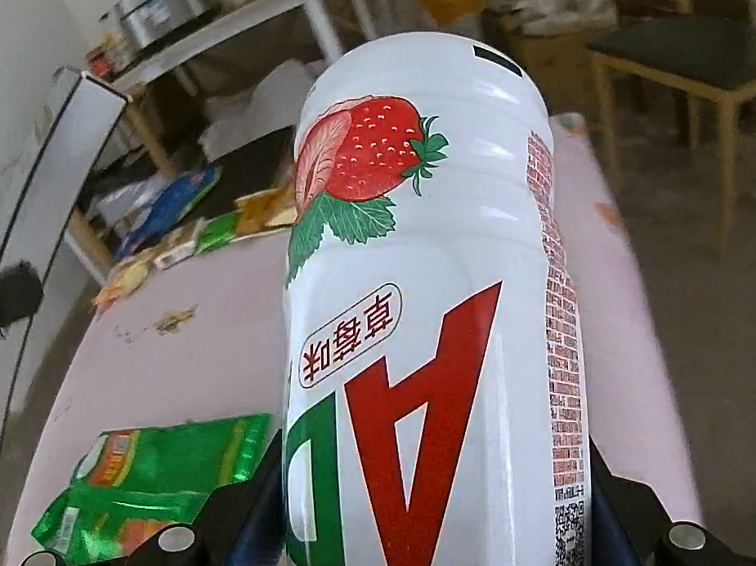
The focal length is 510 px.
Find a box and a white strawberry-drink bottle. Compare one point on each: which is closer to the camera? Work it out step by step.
Box: at (39, 237), depth ≈ 17.3 cm
White strawberry-drink bottle: at (423, 286), depth ≈ 8.6 cm
Depths: 8.6 < 17.3
Closer: white strawberry-drink bottle
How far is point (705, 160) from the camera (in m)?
1.154
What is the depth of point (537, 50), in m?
1.445
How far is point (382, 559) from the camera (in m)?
0.072
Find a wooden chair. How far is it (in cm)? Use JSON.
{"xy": [709, 57], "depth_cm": 74.5}
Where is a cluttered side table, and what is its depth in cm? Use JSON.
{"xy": [227, 16], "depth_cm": 94.3}
